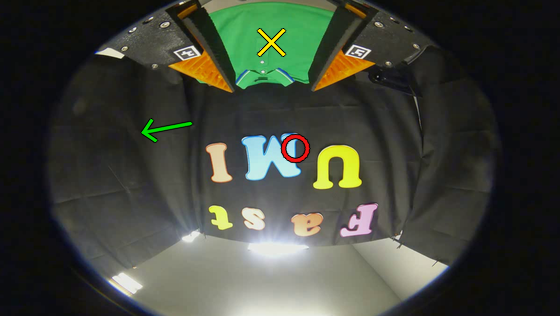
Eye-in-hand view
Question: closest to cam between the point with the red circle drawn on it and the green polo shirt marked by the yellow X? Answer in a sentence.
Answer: When the point with the red circle drawn on it and the green polo shirt marked by the yellow X are compared by distance to the camera, the closer is the green polo shirt marked by the yellow X.

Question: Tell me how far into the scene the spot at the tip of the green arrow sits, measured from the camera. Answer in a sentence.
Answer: In this image, the depth of the spot at the tip of the green arrow is roughly 57.9 centimeters.

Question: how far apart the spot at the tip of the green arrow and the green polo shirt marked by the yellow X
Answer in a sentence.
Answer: The green polo shirt marked by the yellow X lies at a distance from the spot at the tip of the green arrow of about 82.1 centimeters.

